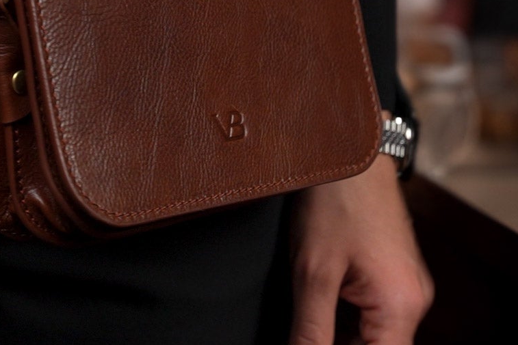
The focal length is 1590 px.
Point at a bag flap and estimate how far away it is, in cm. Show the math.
Location: (195, 56)
Opposite edges: (20, 29), (373, 80)
Span in pixels = √((373 - 20)² + (80 - 29)²) = 357 px
True span ≈ 15.9 cm
Depth = focal length × true span / span in pixels = 1590 × 15.9 / 357 = 70.8 cm
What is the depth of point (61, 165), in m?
0.663
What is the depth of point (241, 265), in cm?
75.5
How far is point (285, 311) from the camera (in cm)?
82.4
